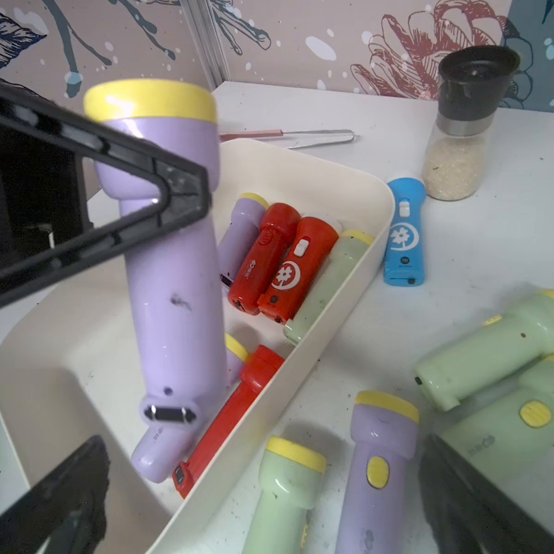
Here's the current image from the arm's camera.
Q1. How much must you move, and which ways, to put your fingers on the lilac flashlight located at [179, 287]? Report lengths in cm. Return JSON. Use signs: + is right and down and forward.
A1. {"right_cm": -2.9, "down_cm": -3.8, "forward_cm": 2.7}

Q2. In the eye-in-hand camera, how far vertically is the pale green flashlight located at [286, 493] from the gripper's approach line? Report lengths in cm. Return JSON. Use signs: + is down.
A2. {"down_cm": 12.7}

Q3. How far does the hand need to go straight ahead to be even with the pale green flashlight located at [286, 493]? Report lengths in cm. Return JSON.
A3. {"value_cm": 6.2}

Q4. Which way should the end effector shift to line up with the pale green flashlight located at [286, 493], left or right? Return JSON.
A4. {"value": "right"}

